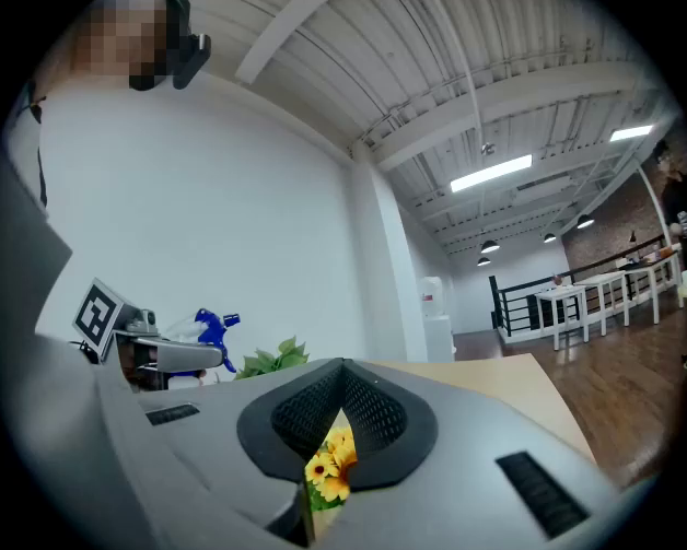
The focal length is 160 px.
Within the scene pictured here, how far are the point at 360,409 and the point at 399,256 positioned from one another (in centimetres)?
140.6

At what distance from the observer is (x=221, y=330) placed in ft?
0.610

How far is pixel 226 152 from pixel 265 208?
404 millimetres

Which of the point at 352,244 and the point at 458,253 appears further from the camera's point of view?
the point at 458,253

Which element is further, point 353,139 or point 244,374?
point 353,139

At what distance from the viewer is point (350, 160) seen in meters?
1.465

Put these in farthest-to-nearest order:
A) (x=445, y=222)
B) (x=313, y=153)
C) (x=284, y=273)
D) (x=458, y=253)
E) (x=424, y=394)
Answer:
(x=458, y=253)
(x=445, y=222)
(x=313, y=153)
(x=284, y=273)
(x=424, y=394)

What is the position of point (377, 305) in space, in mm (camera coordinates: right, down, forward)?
(275, 245, 1289)

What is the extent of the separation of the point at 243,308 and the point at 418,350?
1354 millimetres

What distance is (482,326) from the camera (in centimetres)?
347.9

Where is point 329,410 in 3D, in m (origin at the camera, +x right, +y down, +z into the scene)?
(-0.009, 0.086, 0.088)

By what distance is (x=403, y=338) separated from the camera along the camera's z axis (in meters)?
1.144

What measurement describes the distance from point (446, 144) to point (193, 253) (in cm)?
268.2

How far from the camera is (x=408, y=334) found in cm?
119.5

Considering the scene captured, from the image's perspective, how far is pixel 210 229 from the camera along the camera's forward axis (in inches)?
23.17

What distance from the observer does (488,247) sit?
2911 millimetres

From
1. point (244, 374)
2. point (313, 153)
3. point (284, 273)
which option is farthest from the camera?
point (313, 153)

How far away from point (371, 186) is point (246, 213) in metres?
1.117

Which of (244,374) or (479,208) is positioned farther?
(479,208)

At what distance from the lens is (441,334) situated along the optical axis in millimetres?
1514

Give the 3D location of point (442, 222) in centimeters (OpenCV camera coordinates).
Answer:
(231.1, -122.9, 341.6)

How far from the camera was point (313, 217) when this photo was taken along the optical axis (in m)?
1.065

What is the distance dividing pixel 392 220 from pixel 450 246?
3.496 m
